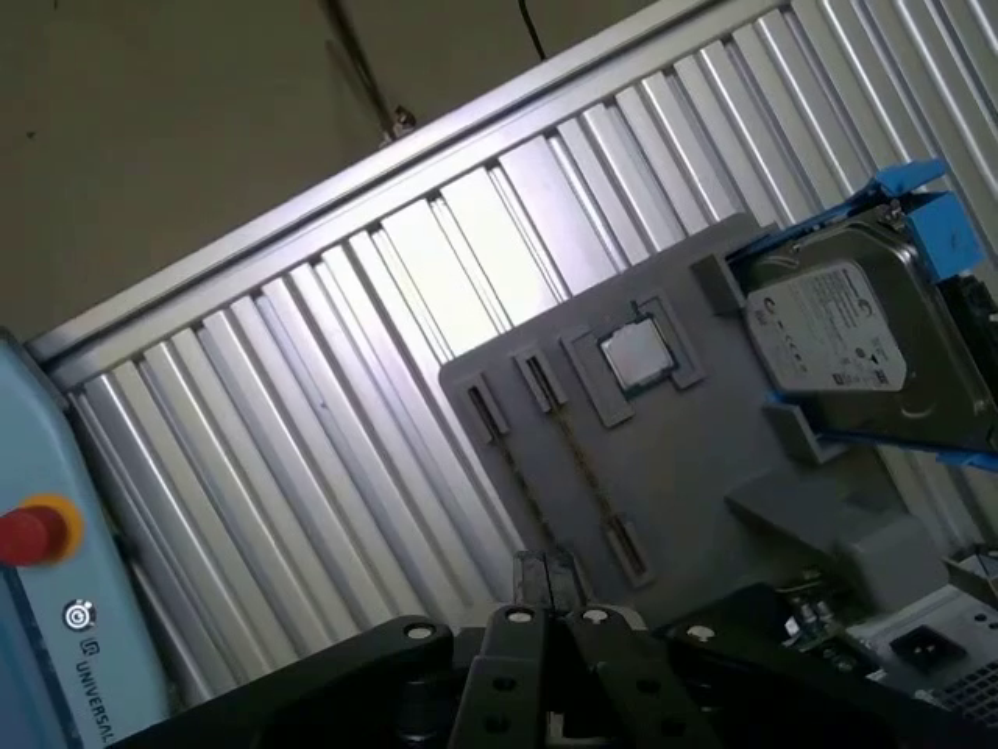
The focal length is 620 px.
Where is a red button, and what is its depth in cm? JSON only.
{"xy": [33, 531], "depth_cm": 30.3}
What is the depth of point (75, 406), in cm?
36.1
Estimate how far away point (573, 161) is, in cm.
36.2
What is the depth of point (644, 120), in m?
0.362
